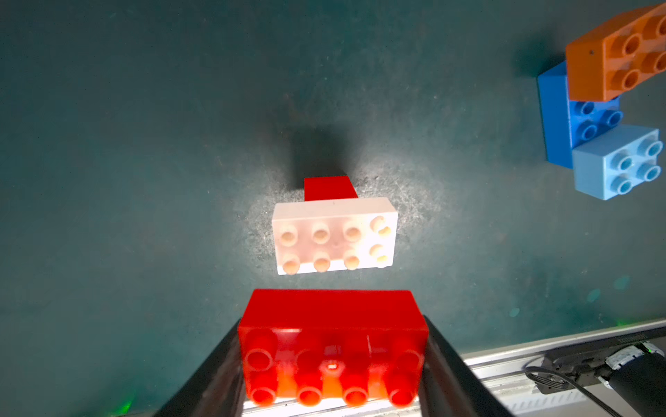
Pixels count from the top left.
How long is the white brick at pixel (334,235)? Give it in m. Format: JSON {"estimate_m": 0.059}
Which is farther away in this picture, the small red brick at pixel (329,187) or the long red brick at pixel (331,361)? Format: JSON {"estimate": "small red brick"}
